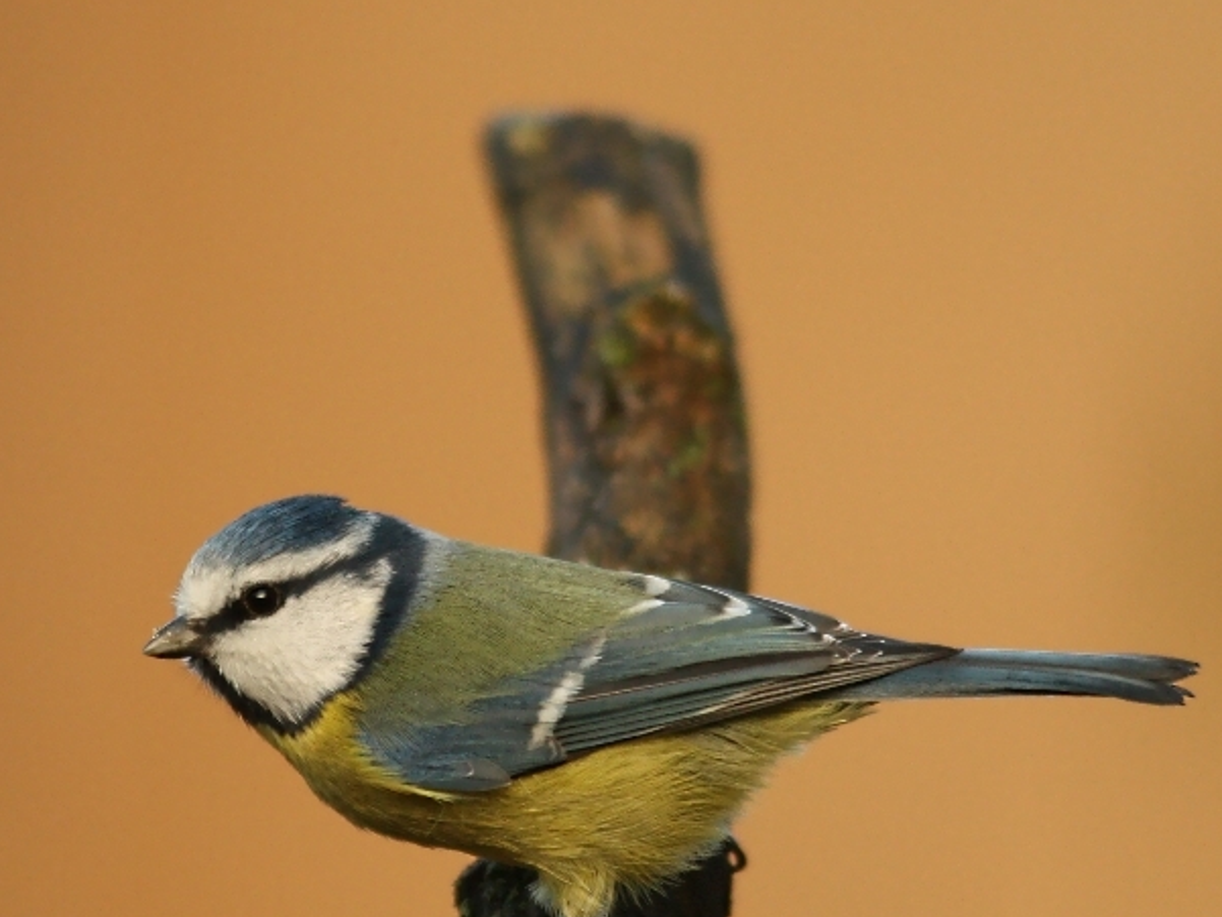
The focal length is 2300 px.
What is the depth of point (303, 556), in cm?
25.0
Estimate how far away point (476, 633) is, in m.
0.26
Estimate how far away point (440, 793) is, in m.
0.25
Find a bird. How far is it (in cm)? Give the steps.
Position in the image: (543, 706)
Opposite edges: (145, 649), (1178, 698)
Size in pixels = √((1178 − 145)² + (698 − 649)²) = 1034 px
Physical size ≈ 11.3 cm
Distance from the camera = focal length × physical size ÷ size in pixels = 2300 × 11.3 ÷ 1034 = 25.1 cm
